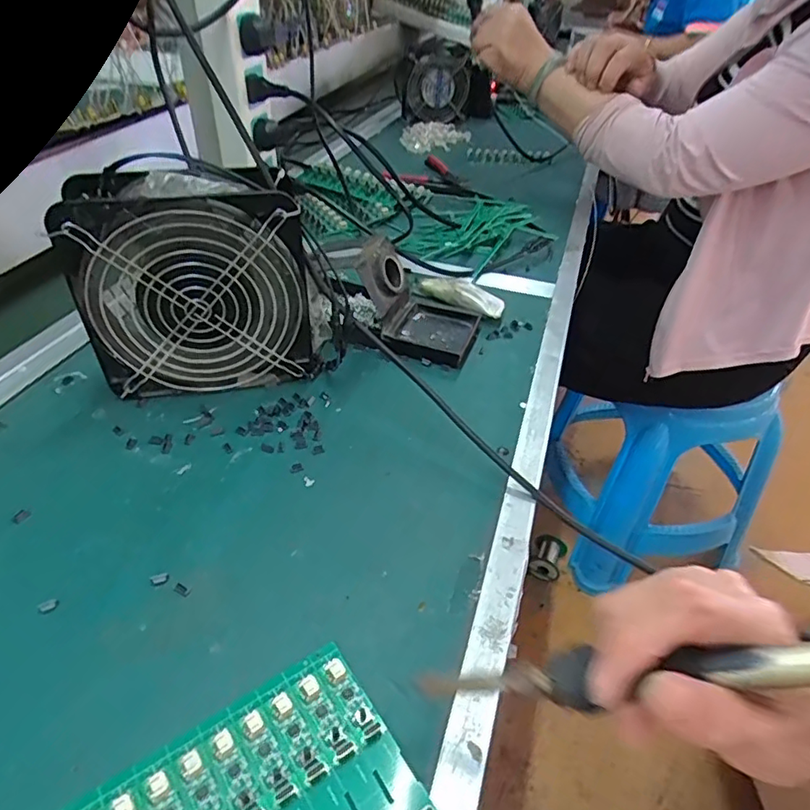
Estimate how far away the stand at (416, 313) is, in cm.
48.4
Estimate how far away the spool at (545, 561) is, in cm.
116.9
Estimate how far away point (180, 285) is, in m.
0.38
